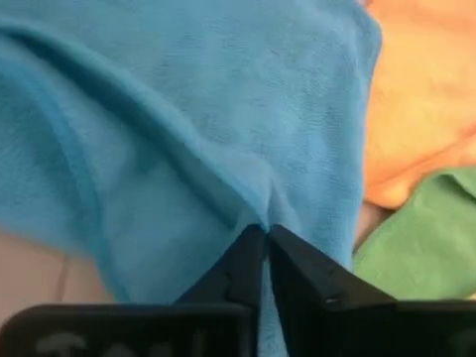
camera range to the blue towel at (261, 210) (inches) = 4.5
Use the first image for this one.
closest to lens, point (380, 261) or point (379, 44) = point (380, 261)
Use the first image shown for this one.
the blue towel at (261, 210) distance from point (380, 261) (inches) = 4.5
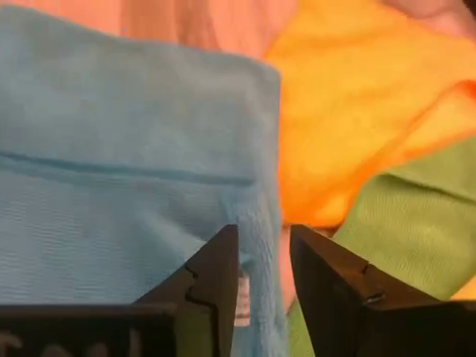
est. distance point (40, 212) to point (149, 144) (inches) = 2.8
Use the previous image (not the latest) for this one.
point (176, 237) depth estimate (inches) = 5.0
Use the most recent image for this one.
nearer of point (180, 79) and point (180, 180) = point (180, 180)
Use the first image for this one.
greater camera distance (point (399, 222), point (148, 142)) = point (399, 222)
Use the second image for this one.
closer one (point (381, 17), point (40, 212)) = point (40, 212)
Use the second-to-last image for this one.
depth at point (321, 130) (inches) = 6.9
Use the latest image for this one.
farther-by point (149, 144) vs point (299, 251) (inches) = 4.1
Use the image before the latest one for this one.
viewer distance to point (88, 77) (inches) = 4.8
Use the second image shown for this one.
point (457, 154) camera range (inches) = 9.2
